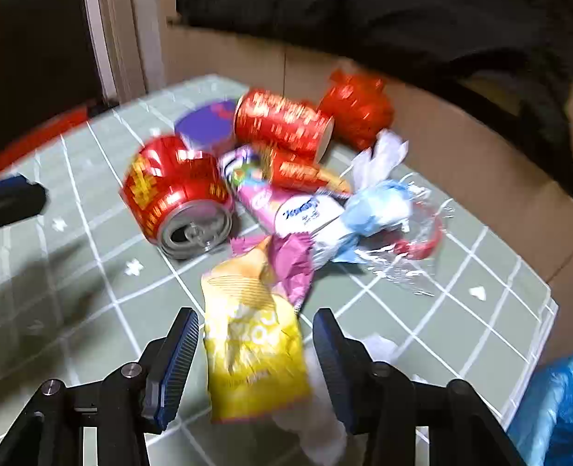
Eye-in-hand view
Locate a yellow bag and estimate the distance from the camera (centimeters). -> (255, 354), 12.0 centimeters
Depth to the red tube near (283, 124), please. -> 24.5 centimeters
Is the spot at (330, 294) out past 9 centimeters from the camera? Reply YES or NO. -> YES
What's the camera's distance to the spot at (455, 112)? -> 22.9 centimeters
